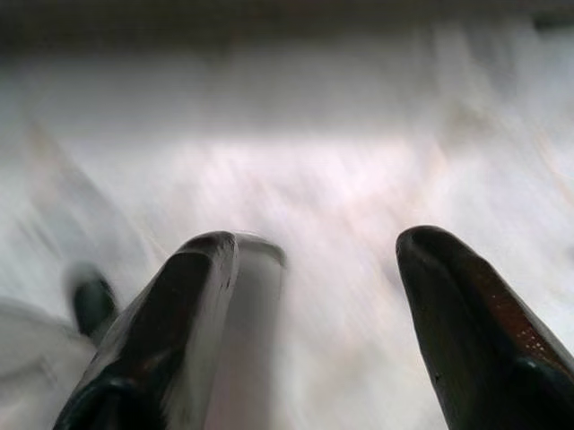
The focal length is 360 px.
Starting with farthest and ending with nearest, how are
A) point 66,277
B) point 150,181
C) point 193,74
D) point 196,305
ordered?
point 193,74 > point 150,181 > point 66,277 > point 196,305

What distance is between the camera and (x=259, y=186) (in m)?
0.65

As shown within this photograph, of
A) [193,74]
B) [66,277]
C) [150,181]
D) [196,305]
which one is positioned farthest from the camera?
[193,74]

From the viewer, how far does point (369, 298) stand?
598mm

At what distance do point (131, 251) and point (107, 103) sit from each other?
0.39 m

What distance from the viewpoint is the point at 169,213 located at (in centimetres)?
65.2

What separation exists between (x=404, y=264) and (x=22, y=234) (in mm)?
706

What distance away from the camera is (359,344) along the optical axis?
587 mm

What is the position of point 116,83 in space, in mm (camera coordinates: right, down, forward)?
(-390, -284, 824)

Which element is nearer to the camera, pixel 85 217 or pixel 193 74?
pixel 85 217

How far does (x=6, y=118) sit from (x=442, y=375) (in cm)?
102.8

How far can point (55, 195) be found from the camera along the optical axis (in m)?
0.65

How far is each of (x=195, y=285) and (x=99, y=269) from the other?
612mm

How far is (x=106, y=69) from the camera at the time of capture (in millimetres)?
823

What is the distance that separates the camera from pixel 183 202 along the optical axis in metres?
0.65

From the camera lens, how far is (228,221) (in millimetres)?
629

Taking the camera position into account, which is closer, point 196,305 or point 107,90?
point 196,305

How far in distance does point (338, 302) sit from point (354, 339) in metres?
0.07

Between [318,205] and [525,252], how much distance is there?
1.217 feet

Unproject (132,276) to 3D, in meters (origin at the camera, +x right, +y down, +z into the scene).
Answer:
(-0.257, 0.114, 0.599)

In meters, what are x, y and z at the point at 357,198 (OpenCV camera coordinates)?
(0.125, -0.017, 0.642)

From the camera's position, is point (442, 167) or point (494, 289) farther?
point (442, 167)

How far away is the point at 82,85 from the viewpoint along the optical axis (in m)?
0.84
